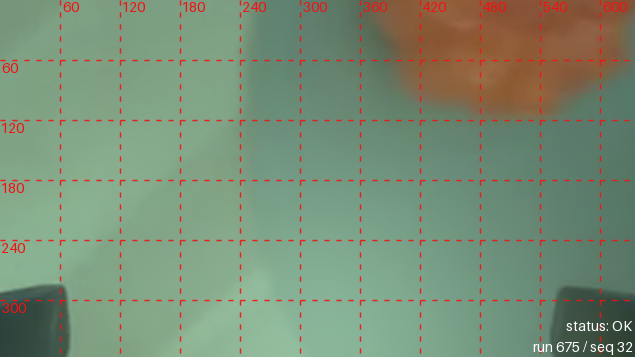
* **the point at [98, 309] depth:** 25.5 cm.
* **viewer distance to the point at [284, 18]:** 24.3 cm.
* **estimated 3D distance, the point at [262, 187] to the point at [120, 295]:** 6.6 cm.
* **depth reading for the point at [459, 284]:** 27.4 cm.
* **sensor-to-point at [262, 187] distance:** 25.4 cm.
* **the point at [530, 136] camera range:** 26.6 cm.
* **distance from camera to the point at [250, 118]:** 24.9 cm.
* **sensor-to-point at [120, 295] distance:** 25.5 cm.
